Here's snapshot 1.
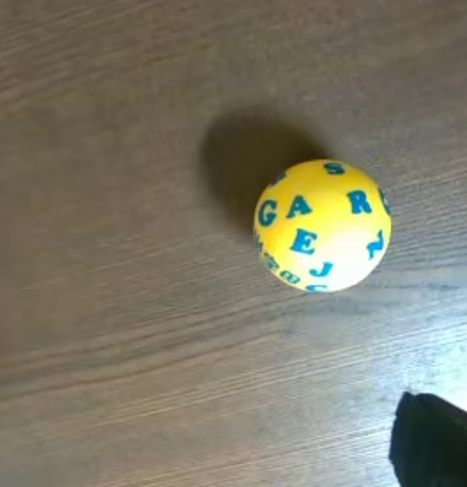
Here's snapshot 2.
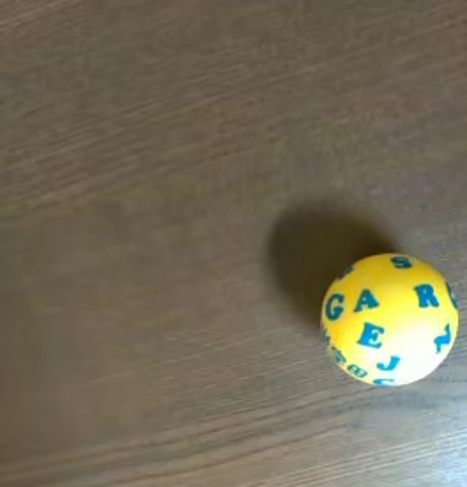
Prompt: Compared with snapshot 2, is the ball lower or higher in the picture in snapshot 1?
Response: higher

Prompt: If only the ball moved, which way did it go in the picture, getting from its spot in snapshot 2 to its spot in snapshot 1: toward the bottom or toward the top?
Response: toward the top

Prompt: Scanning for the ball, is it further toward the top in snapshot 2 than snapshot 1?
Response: no

